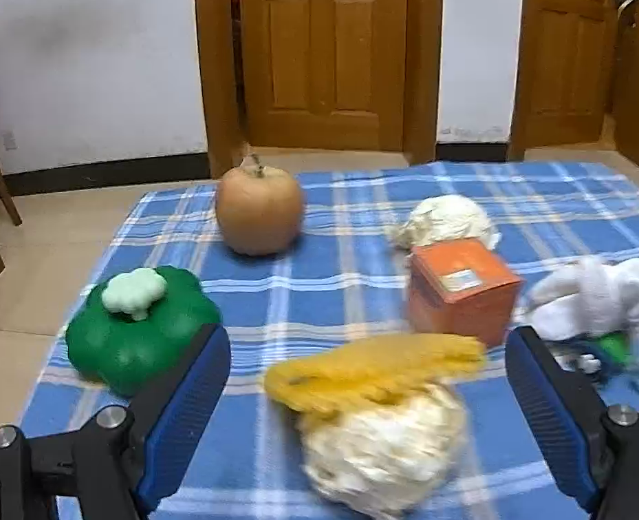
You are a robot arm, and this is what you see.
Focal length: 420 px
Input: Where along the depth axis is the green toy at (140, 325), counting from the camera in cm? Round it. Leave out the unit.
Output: 21
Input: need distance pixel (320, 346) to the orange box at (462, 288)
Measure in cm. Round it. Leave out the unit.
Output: 8
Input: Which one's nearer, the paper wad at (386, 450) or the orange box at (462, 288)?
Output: paper wad
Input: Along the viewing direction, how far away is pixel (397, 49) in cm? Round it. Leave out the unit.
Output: 170
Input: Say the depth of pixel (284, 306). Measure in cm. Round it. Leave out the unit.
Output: 26
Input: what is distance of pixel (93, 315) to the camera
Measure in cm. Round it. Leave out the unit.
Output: 22
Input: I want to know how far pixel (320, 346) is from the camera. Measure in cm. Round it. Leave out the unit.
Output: 23
